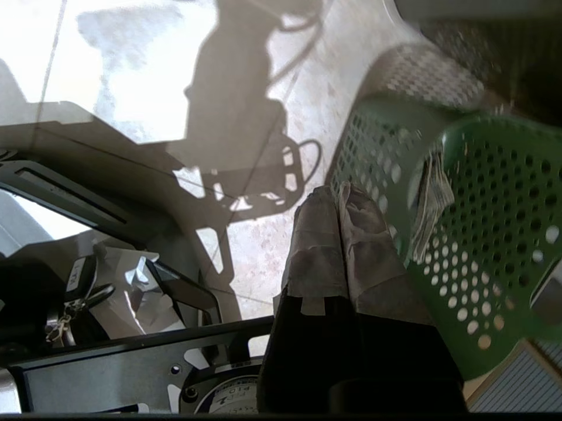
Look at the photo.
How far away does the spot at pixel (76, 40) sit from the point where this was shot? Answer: About 56.0 cm.
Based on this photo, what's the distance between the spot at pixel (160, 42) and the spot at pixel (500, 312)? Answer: They're about 65.2 cm apart.
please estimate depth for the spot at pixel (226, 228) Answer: Approximately 72.2 cm.
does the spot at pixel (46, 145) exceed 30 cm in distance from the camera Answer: Yes
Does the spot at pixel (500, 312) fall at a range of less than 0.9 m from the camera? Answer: Yes
